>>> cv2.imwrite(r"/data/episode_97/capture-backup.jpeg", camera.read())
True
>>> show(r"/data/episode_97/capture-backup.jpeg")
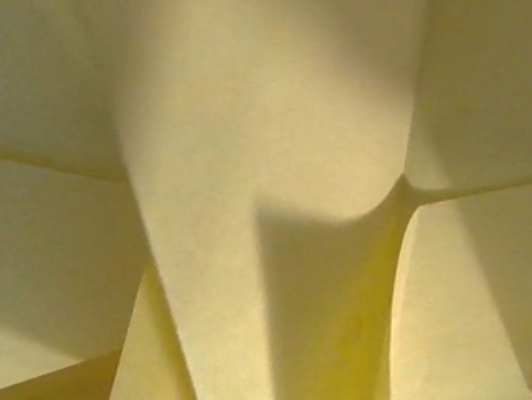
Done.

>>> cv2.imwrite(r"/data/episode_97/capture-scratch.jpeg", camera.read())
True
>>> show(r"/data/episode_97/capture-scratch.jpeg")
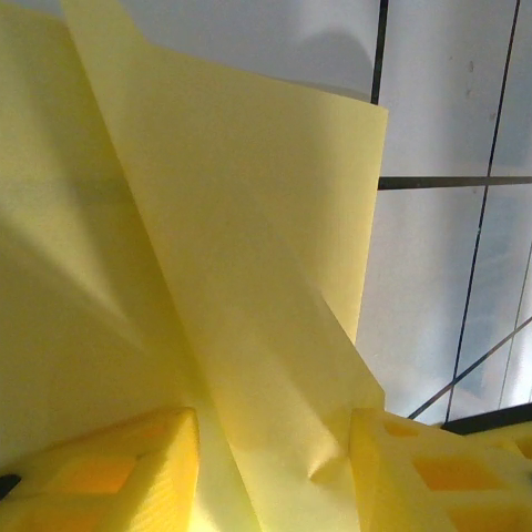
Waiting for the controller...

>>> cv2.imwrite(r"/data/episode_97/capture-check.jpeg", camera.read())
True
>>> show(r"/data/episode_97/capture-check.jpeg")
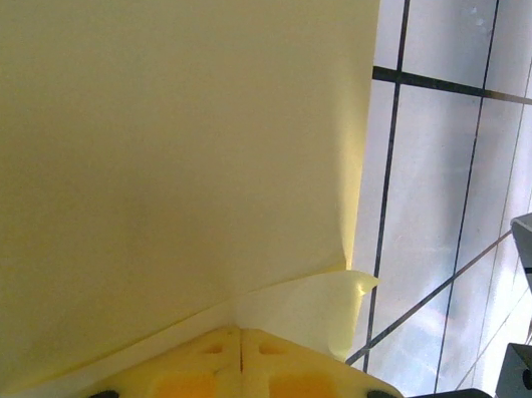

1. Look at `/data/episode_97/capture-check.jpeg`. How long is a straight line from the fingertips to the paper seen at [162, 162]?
4.9 cm
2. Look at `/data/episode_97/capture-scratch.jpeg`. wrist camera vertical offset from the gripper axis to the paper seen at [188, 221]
4.5 cm up
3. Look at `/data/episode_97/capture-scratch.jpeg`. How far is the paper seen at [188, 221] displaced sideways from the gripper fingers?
1.5 cm left
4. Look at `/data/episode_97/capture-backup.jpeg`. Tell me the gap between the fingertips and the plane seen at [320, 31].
5.0 cm
